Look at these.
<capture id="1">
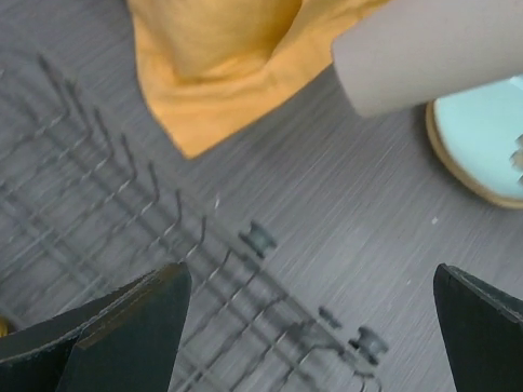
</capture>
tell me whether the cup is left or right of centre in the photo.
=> Right
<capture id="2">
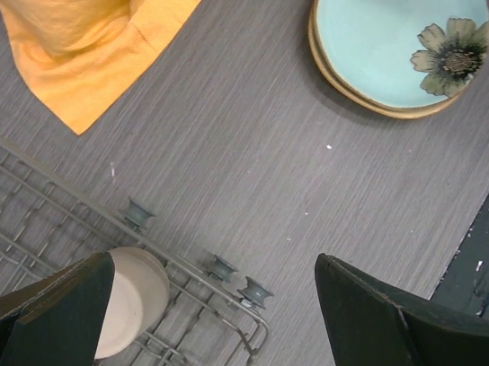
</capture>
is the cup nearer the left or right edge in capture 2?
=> Left
